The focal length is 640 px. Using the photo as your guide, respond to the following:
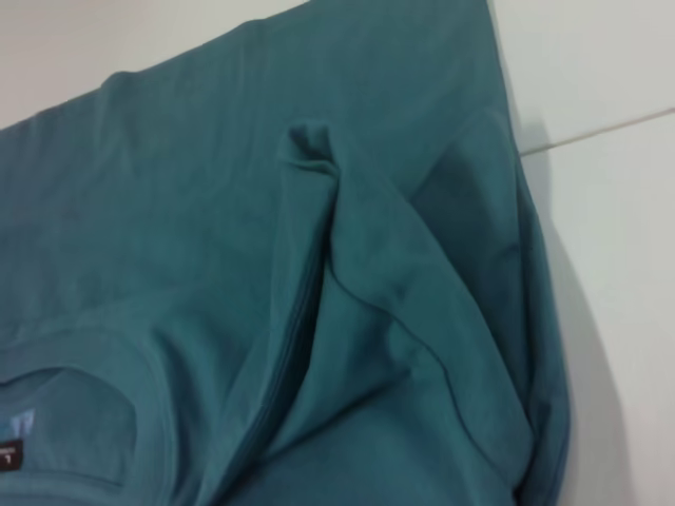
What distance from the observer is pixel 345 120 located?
37.2 cm

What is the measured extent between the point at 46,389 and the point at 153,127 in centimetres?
19.6

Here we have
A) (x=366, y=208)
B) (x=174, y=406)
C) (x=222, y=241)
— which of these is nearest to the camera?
(x=366, y=208)

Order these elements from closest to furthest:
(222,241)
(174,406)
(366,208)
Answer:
1. (366,208)
2. (174,406)
3. (222,241)

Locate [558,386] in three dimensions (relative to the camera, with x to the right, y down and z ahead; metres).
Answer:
(0.079, 0.048, 0.236)

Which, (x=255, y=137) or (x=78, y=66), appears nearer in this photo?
(x=255, y=137)

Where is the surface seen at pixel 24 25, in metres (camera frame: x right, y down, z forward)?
(-0.326, -0.235, 0.659)

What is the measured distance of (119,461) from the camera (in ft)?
0.964

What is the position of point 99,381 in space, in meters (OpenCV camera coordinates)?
(-0.124, 0.064, 0.328)

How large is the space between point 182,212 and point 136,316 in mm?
71

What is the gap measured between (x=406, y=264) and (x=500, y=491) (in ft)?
0.277

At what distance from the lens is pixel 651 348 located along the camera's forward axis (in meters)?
0.232

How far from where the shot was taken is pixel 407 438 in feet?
0.803

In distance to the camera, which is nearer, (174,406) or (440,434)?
(440,434)

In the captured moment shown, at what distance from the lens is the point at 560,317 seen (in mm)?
252

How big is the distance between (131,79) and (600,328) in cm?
40.4

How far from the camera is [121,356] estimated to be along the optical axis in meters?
0.332

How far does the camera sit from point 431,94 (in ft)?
1.162

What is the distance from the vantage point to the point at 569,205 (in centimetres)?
28.1

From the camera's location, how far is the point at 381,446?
24.7 cm

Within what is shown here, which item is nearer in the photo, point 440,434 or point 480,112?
point 440,434

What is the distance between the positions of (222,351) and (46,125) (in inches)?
12.23

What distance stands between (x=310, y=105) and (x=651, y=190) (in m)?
0.204
